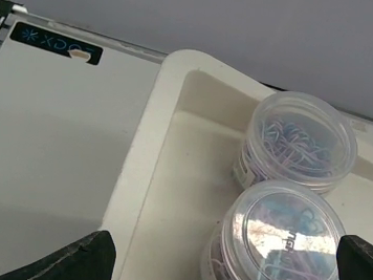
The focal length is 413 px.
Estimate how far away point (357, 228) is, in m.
0.26
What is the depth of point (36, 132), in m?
0.47
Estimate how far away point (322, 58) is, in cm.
60.9
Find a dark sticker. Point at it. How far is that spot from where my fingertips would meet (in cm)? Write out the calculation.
Where the fingertips would meet: pixel (223, 243), depth ~ 14.9 cm
Dark sticker: pixel (56, 43), depth ~ 53.8 cm
Forward = object depth - fingertip depth = 53.8 - 14.9 = 38.9 cm
Right of the fingertips ~ -23.5 cm
Down from the fingertips ~ -21.9 cm
Straight-line distance = sqrt(forward**2 + right**2 + down**2) = sqrt(38.9**2 + (-23.5)**2 + (-21.9)**2) = 50.4 cm
